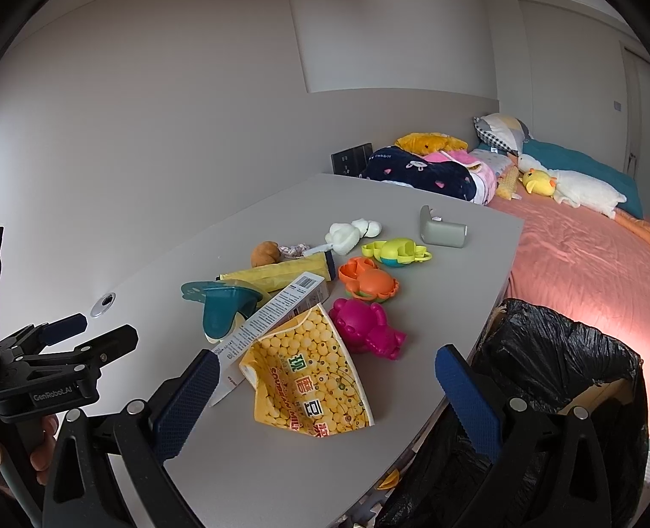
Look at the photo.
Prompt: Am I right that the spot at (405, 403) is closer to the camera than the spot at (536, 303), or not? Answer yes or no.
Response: yes

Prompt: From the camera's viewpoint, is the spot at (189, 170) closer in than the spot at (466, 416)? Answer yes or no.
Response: no

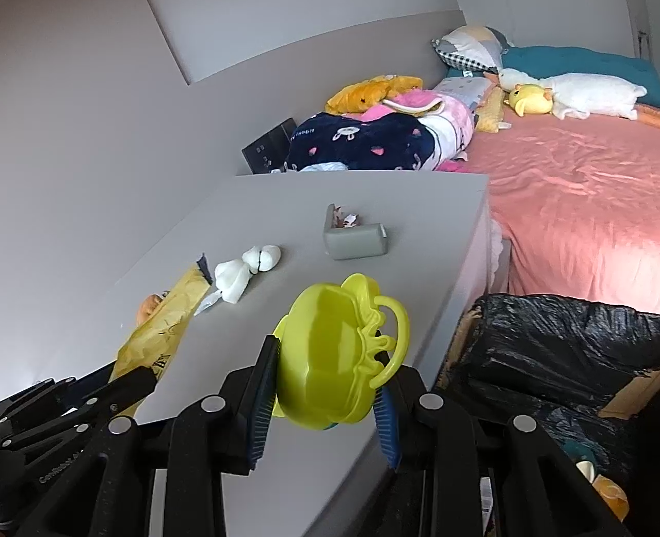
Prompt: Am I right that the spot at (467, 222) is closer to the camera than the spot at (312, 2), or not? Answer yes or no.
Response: yes

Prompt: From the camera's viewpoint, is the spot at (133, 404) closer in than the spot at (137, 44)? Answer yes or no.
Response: yes

